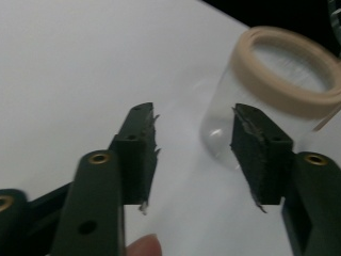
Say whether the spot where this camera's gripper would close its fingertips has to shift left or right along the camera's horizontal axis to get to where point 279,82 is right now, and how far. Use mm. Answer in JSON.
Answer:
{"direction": "right", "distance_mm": 49}

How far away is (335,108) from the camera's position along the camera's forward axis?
141mm

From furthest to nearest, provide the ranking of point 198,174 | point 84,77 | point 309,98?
point 84,77, point 198,174, point 309,98

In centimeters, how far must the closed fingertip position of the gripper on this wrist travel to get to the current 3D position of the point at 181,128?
10.8

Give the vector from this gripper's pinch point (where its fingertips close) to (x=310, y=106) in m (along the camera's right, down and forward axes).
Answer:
(0.068, -0.015, 0.021)

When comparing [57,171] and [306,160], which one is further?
[57,171]

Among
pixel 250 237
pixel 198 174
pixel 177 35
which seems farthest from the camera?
pixel 177 35

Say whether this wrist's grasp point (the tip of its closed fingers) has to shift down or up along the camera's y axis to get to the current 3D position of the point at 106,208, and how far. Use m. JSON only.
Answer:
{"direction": "down", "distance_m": 0.018}

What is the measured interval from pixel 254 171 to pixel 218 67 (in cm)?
22.9

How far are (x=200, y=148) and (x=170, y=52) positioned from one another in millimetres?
143

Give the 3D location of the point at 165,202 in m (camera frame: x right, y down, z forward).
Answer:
(-0.003, 0.055, 0.172)

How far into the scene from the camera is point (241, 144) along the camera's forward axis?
0.313ft

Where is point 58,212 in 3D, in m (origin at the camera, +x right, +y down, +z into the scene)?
(-0.033, 0.025, 0.069)

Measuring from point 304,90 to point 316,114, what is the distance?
2.0 cm

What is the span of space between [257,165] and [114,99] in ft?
0.564

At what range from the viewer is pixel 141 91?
23.9cm

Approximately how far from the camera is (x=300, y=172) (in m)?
0.067

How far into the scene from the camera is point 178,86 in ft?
0.834

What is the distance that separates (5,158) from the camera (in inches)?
6.72

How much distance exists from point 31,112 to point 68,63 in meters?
0.072

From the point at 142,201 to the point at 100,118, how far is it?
5.52 inches

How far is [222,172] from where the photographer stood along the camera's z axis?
197 mm

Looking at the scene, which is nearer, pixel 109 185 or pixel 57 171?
pixel 109 185

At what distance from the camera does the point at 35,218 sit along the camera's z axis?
2.55 inches

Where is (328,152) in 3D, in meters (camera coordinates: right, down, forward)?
(0.169, 0.026, 0.238)

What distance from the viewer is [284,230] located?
0.174 meters

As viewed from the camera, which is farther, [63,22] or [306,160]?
[63,22]
